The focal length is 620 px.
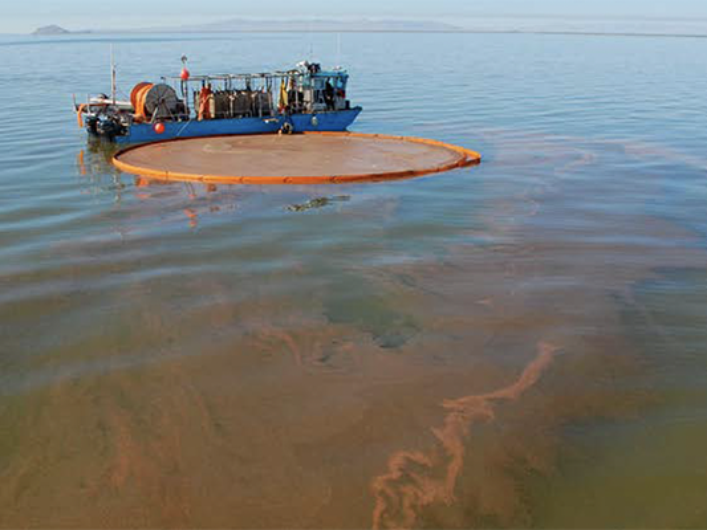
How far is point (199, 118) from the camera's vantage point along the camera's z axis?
980 inches

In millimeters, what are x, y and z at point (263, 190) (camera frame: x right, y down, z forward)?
(-2451, -2038, 16935)

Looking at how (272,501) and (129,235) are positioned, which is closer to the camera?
(272,501)

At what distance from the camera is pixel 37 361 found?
787 cm

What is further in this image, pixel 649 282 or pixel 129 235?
pixel 129 235

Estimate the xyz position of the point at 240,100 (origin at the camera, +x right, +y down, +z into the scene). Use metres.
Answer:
(-4.58, -6.71, 25.31)

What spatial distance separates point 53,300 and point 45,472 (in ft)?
14.6

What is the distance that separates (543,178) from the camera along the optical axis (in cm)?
1880

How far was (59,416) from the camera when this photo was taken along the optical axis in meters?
6.73

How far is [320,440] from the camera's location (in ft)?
20.9

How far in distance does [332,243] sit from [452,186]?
6.17 meters

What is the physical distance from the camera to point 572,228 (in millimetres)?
13662

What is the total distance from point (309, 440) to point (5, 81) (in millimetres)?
59507

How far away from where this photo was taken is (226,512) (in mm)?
5385

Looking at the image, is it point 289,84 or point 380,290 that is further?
point 289,84

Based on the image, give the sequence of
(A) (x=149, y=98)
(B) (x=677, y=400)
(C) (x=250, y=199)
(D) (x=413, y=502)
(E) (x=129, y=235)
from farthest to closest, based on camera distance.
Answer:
(A) (x=149, y=98)
(C) (x=250, y=199)
(E) (x=129, y=235)
(B) (x=677, y=400)
(D) (x=413, y=502)

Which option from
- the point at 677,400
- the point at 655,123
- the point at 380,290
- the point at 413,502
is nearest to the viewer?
the point at 413,502

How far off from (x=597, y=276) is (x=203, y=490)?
7856 mm

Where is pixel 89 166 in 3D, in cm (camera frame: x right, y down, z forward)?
(-886, -332, 2094)

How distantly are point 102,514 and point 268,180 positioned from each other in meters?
12.9

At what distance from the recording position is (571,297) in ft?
32.5

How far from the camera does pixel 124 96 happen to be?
43.6 meters

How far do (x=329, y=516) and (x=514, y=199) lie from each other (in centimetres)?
1231
